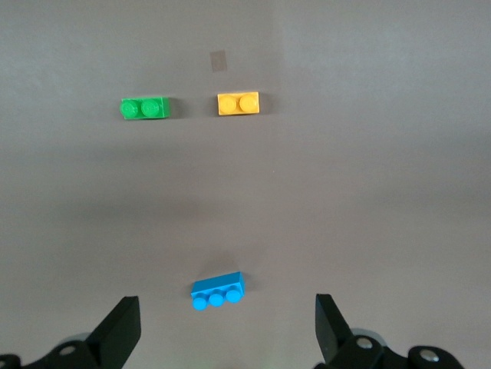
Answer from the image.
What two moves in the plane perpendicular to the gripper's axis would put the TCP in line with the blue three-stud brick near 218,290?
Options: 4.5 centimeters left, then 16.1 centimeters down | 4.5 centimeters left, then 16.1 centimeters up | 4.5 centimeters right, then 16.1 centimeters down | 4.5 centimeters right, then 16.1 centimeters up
4.5 centimeters left, then 16.1 centimeters down
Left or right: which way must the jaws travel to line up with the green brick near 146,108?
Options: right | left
left
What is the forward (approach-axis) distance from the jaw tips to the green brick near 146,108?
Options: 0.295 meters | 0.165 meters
0.295 meters
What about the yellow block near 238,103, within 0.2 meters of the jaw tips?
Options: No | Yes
No
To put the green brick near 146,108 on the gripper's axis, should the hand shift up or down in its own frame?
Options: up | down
up
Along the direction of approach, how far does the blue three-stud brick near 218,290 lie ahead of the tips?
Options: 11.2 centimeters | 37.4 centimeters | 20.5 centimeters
37.4 centimeters
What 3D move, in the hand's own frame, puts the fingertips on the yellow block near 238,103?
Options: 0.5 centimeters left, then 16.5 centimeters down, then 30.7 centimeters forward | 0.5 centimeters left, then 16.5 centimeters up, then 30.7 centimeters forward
0.5 centimeters left, then 16.5 centimeters up, then 30.7 centimeters forward
